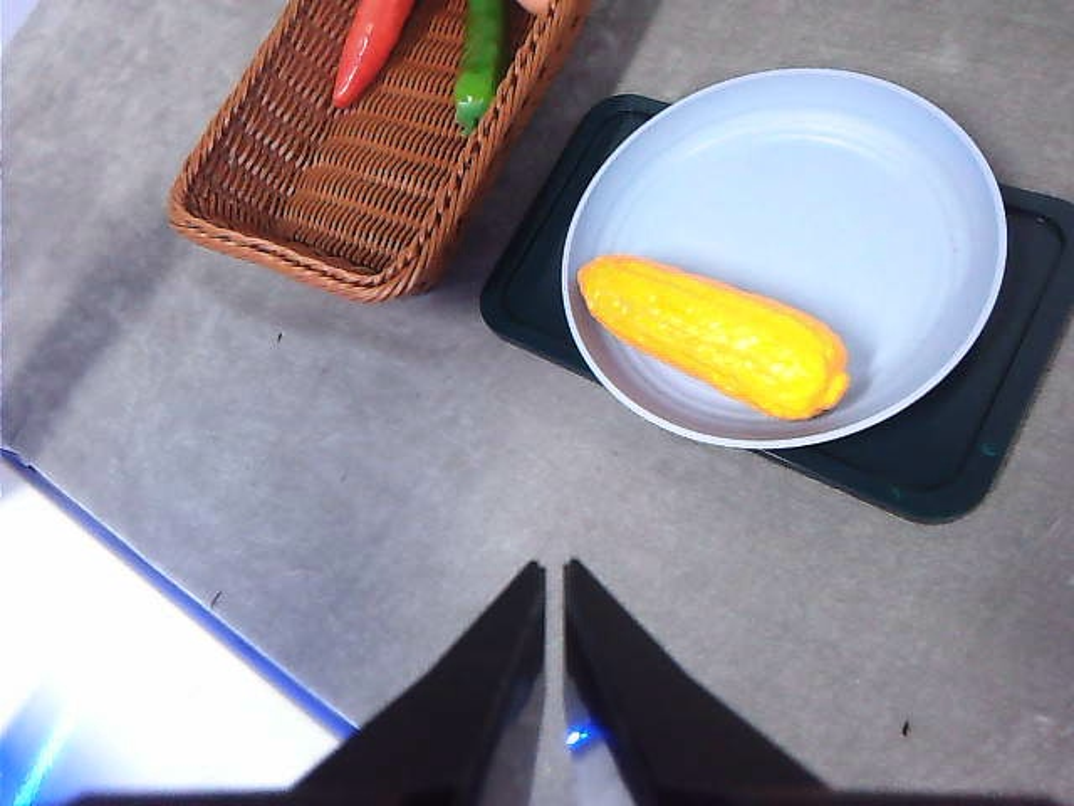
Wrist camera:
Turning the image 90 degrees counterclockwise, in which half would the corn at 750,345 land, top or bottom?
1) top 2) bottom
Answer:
1
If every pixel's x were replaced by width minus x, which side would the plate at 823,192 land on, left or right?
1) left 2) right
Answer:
1
